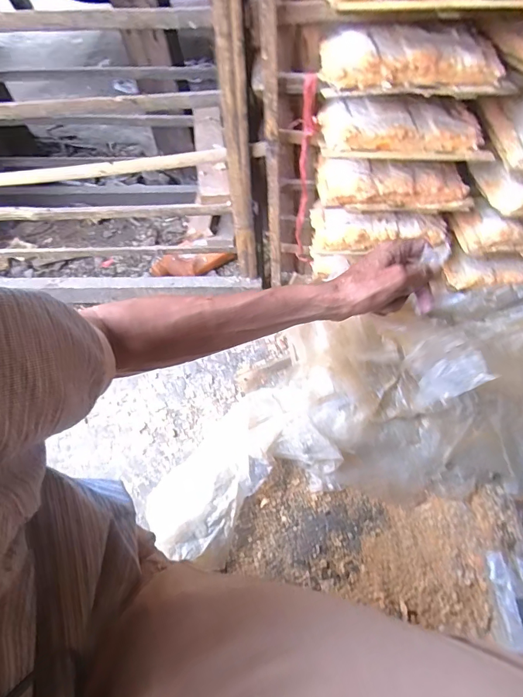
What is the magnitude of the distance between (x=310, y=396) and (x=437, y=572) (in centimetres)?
32.4

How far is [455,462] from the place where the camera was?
664 millimetres

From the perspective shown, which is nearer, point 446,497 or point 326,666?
point 326,666

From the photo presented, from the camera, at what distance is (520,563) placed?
531 mm

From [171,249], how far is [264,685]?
0.718 metres

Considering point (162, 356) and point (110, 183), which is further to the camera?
point (110, 183)

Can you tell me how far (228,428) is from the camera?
742mm

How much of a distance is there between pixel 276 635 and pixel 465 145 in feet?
1.997

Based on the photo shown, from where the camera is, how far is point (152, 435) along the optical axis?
0.760 metres

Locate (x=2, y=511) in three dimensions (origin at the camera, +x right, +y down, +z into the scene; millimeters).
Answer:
(-149, 94, 232)

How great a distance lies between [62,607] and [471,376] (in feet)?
1.470

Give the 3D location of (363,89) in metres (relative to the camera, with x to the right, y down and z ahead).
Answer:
(0.124, -0.315, 0.490)

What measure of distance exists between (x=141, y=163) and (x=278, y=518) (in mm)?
625

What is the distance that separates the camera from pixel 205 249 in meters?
0.809

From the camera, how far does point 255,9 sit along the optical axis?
0.501m

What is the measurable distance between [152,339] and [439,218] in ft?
1.648

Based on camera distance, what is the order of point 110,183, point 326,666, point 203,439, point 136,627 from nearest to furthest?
point 326,666, point 136,627, point 203,439, point 110,183

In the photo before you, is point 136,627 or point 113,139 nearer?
point 136,627

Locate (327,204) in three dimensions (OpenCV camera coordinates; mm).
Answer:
(102, -222, 622)

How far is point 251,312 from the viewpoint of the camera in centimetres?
43.8

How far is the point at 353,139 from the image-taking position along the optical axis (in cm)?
53.7

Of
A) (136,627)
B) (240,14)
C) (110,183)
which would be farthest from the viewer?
(110,183)

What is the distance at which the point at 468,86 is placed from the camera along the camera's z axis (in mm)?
491
